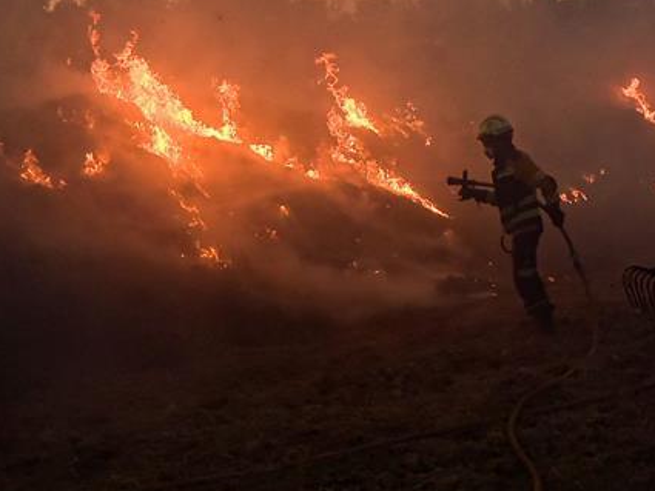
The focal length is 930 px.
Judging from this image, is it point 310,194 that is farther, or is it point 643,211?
point 643,211

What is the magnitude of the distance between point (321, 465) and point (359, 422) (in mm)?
1148

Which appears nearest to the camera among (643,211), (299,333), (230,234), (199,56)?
(299,333)

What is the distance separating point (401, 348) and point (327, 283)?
12.1 feet

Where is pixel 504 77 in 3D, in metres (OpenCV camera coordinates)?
(5.32, -5.07, 27.50)

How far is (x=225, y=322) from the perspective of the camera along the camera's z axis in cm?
1305

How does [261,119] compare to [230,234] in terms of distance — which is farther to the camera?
[261,119]

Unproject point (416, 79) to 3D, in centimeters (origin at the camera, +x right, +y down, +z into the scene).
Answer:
(245, -460, 2554)

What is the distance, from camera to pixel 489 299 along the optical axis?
14.3m

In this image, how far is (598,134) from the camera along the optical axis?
25259 mm

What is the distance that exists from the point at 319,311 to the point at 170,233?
298cm

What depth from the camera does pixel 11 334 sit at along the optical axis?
1233 cm

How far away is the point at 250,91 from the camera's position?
65.1ft

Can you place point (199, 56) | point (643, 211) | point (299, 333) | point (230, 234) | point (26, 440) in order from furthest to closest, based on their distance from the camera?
point (643, 211) → point (199, 56) → point (230, 234) → point (299, 333) → point (26, 440)

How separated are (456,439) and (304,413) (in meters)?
1.87

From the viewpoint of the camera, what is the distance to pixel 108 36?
57.0ft

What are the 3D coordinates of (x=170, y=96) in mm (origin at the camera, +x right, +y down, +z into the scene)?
(-2675, -2624, 16801)

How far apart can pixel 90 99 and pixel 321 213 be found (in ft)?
14.2

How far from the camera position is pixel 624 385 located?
8893 mm

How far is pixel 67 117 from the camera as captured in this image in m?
16.4

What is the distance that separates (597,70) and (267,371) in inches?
788

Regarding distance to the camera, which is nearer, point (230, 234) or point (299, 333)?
point (299, 333)

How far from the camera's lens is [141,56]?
17.3 metres
